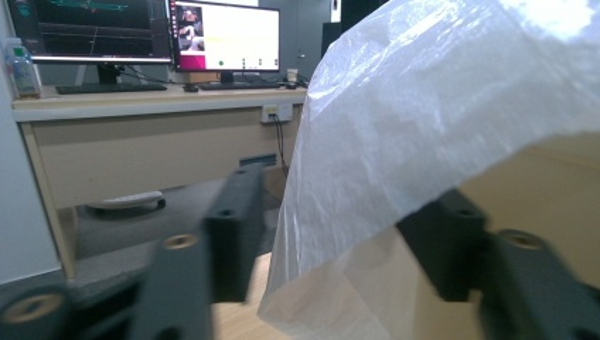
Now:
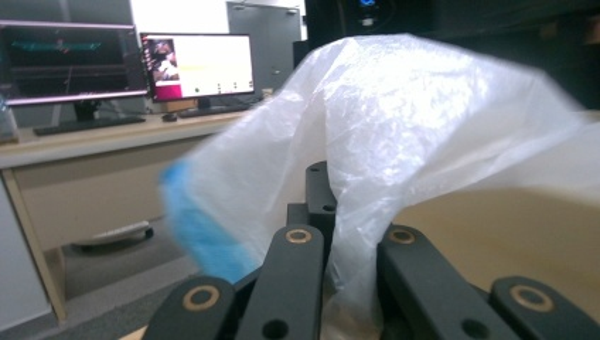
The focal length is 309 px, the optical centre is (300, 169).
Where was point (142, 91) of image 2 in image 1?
[166, 59]
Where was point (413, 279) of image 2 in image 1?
on the gripper
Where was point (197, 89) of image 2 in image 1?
[221, 62]
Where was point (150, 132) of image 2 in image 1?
[171, 100]
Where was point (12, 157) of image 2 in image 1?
[32, 112]
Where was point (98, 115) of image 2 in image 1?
[120, 80]
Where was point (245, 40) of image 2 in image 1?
[275, 15]
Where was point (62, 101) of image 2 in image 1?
[86, 61]
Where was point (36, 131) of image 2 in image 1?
[58, 88]
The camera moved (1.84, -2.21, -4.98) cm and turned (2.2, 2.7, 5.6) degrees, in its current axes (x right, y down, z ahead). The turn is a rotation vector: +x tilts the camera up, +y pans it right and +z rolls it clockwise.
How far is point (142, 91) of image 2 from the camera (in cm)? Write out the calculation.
Same point in image 1: (166, 59)
Lens distortion: small
Corrected for the turn = (166, 59) rotated by (-2.2, -2.7, -5.6) degrees = (140, 84)
Shift in y = 84 − 91 = -7 px, too small to triangulate
Estimated depth ≈ 157.6 cm
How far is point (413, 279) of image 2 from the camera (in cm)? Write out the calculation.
Same point in image 1: it moves with the camera, so can't triangulate
Estimated depth ≈ 6.0 cm
